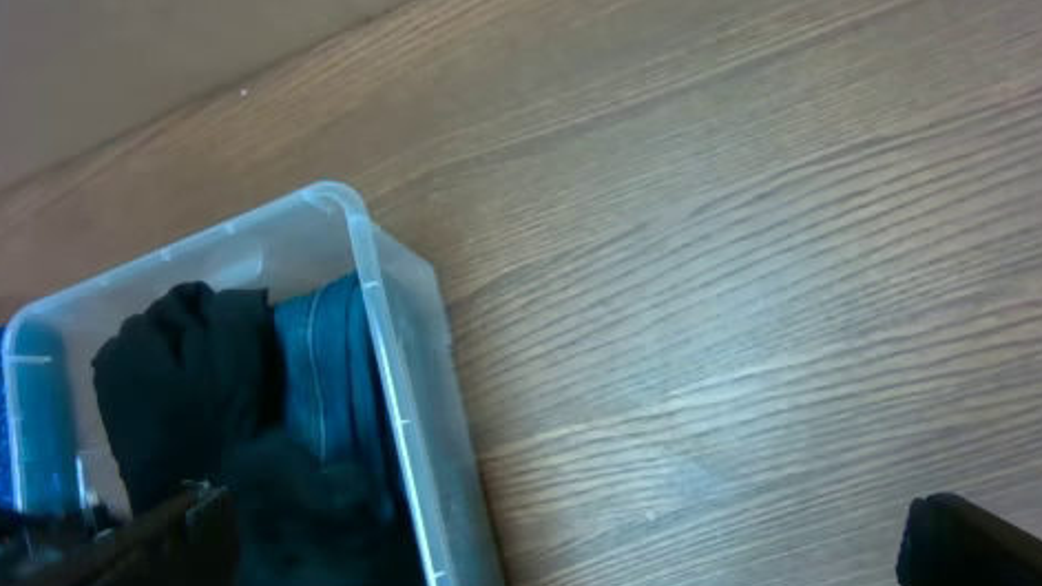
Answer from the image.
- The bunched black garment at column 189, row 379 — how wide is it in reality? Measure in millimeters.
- I'd put it at 125 mm.
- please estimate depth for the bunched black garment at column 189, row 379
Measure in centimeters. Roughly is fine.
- Approximately 45 cm.
